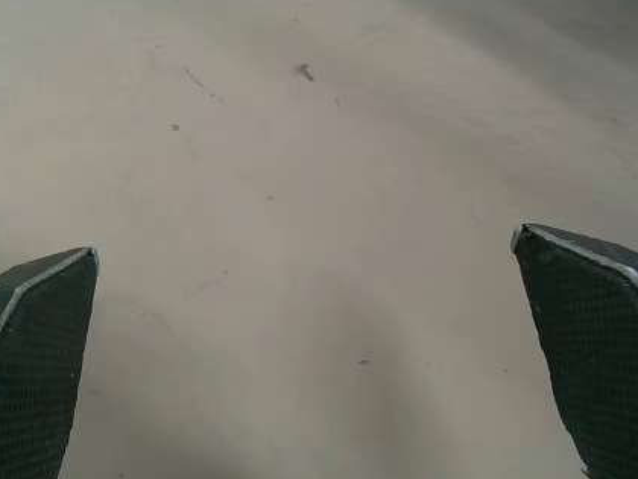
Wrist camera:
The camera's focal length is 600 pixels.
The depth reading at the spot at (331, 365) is five inches.
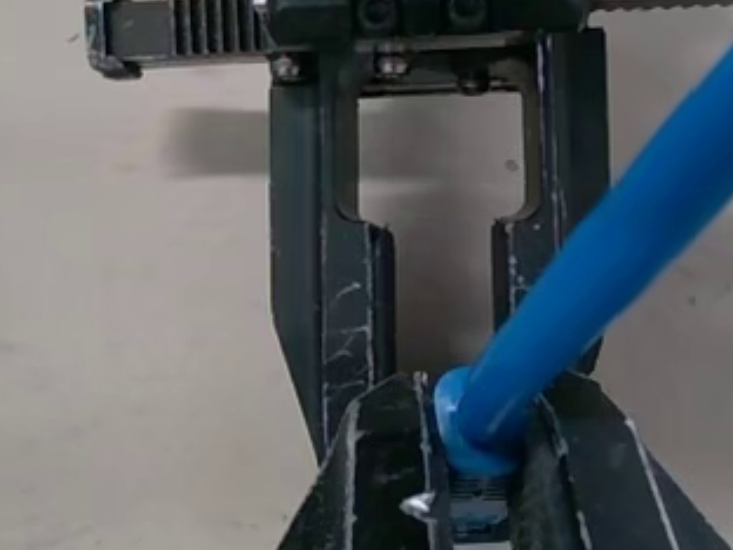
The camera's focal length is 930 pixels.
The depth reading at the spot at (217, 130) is six inches.
